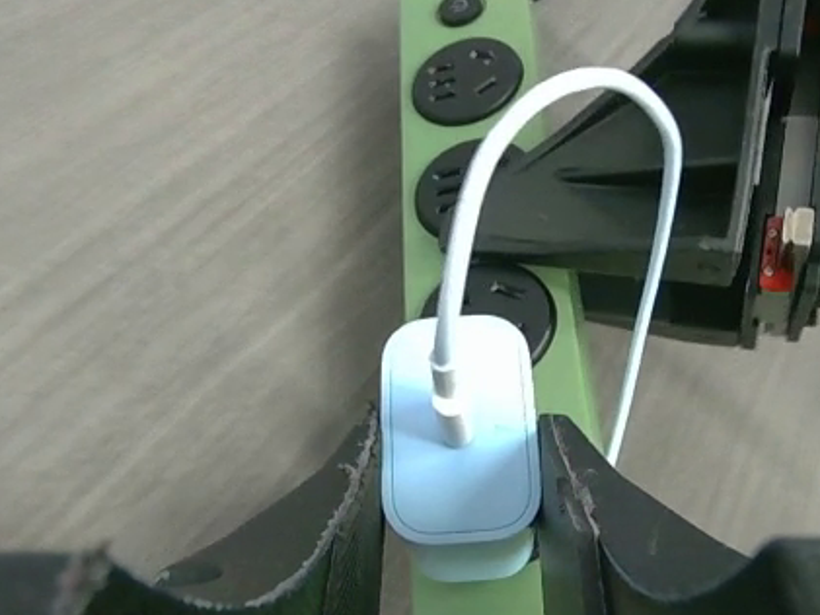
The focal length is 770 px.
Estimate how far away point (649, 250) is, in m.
0.181
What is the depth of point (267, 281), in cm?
23.7
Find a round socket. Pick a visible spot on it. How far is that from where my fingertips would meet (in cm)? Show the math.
Where the fingertips would meet: at (471, 428), depth ~ 14.9 cm
Round socket: at (472, 76), depth ~ 23.6 cm
Forward = object depth - fingertip depth = 23.6 - 14.9 = 8.7 cm
Right of the fingertips ~ -0.2 cm
Down from the fingertips ~ -9.8 cm
Total distance = sqrt(forward**2 + right**2 + down**2) = sqrt(8.7**2 + (-0.2)**2 + (-9.8)**2) = 13.1 cm
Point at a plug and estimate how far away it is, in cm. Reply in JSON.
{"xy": [458, 505], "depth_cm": 12.4}
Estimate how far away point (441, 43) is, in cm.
25.4
